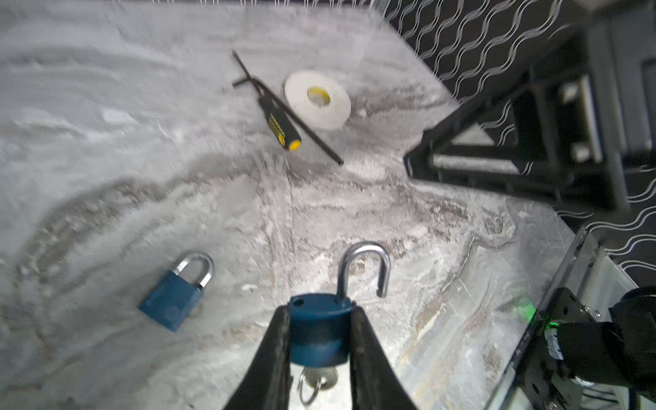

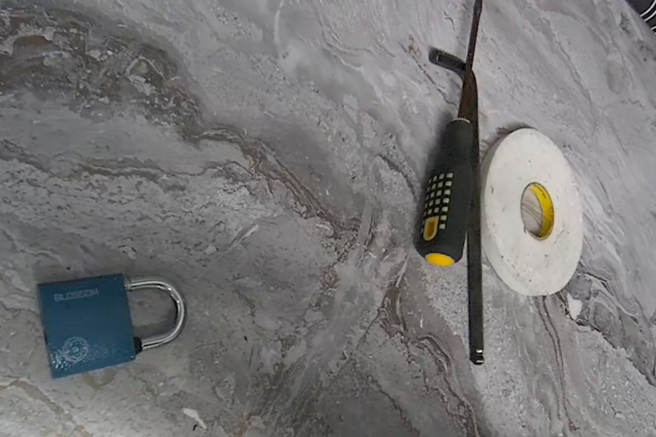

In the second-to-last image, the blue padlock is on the left.
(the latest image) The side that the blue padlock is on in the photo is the left.
